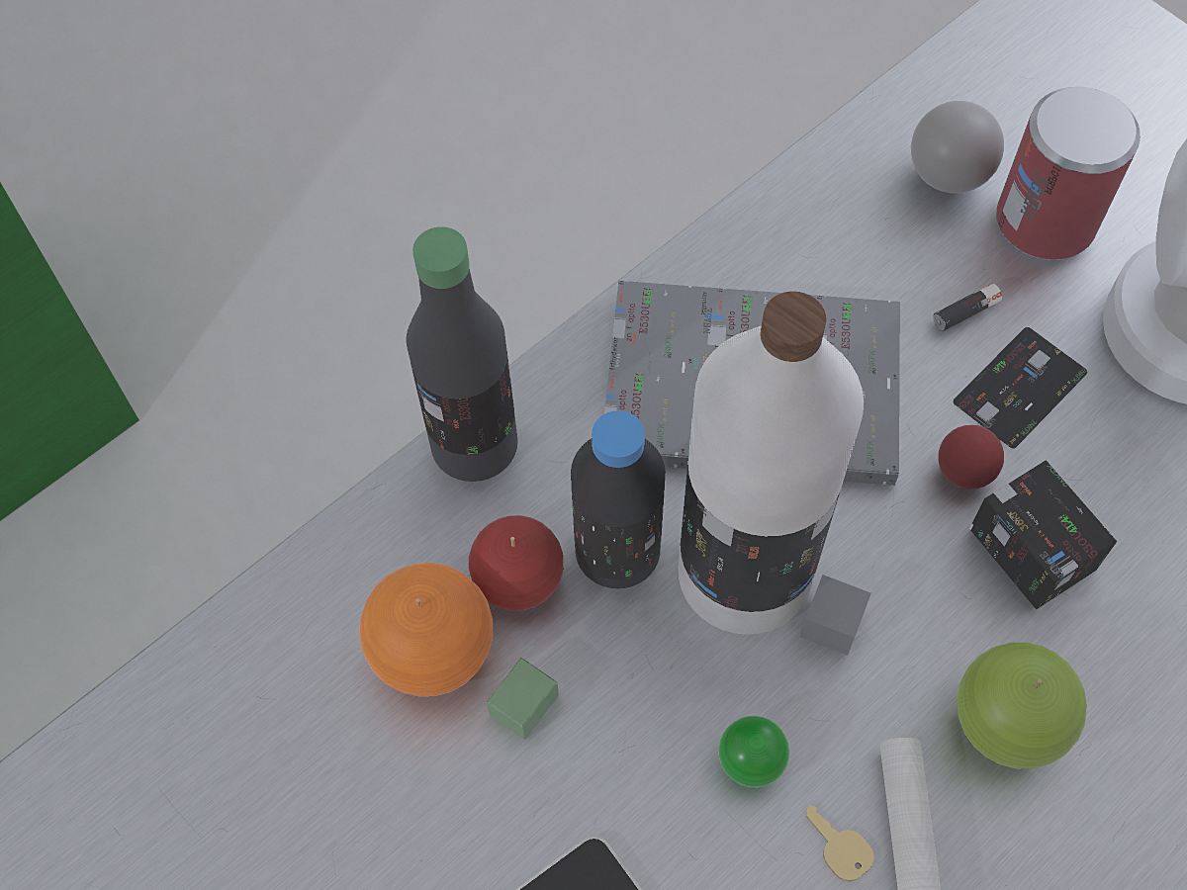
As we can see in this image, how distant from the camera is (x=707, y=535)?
875 millimetres

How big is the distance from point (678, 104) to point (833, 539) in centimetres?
149.1

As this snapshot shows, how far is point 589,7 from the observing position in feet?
8.107

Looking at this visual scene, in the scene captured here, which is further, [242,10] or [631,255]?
[242,10]

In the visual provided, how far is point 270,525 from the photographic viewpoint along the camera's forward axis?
205.2 centimetres

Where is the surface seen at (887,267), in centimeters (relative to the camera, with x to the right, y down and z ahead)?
(21.4, -12.9, 110.8)

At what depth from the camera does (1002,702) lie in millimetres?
889

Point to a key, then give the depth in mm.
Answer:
[842, 848], 912 mm

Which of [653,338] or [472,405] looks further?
[653,338]

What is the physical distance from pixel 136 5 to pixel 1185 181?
197.3 centimetres

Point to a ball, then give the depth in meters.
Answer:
[970, 457], 0.991 meters

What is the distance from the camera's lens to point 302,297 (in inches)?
87.41

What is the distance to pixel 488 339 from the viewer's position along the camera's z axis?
0.904 m

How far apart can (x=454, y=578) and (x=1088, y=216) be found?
1.670 ft

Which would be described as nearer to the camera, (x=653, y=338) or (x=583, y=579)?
(x=583, y=579)

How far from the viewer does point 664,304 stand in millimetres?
1076

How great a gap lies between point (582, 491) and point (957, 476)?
0.266m

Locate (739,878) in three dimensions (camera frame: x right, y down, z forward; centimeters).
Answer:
(8.7, 25.9, 90.8)

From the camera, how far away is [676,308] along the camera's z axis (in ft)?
3.523
